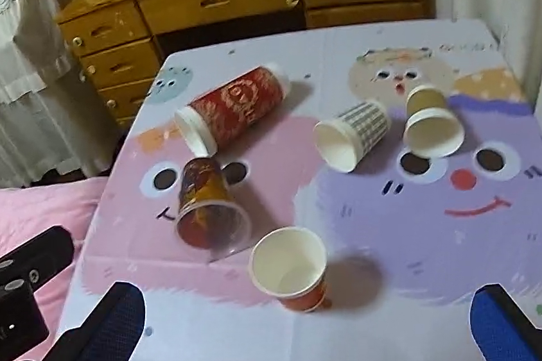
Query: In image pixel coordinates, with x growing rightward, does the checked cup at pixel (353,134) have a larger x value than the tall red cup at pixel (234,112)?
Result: Yes
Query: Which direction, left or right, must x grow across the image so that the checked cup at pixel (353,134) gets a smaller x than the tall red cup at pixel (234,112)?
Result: Left
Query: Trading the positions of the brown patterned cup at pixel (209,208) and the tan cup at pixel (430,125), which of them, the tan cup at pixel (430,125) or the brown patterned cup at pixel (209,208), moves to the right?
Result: The brown patterned cup
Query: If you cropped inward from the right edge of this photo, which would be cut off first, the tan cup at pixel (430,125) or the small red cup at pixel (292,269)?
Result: The tan cup
